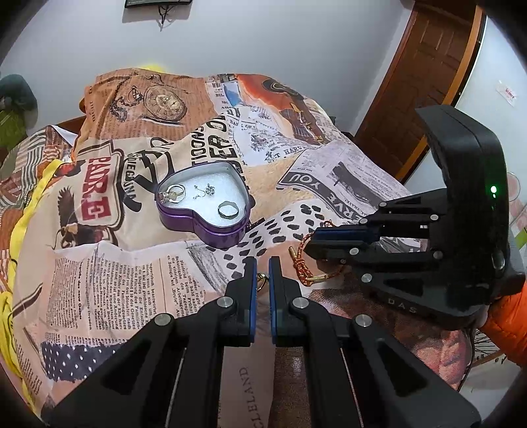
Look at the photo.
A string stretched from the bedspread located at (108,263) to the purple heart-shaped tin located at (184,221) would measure three inches.
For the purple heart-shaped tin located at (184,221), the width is four inches.
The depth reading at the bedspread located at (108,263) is six inches.
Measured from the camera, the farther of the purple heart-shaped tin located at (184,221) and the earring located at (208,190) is the earring.
